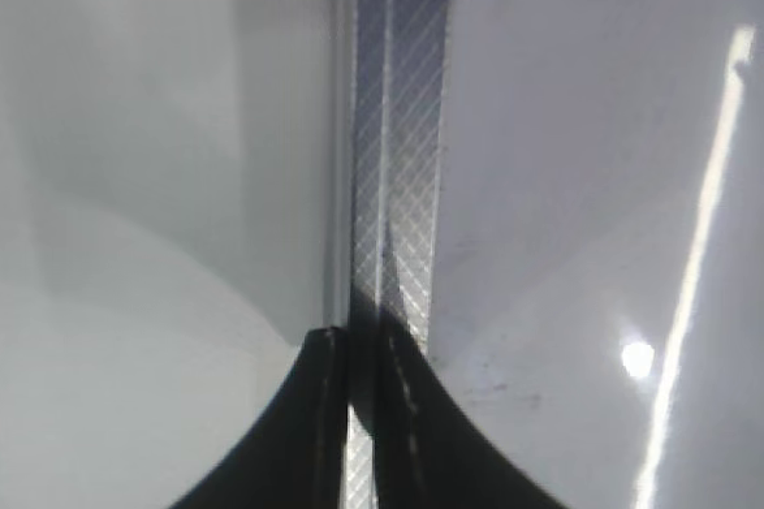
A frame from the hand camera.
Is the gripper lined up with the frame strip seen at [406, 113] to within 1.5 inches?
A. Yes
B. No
B. No
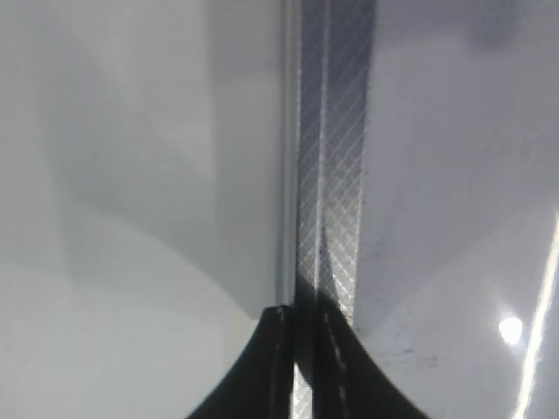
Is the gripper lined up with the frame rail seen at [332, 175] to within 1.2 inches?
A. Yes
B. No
B. No
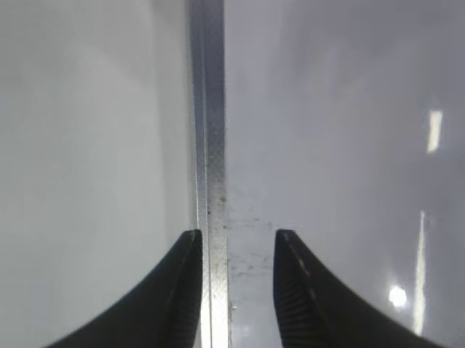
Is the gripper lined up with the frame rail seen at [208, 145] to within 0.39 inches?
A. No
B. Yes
A. No
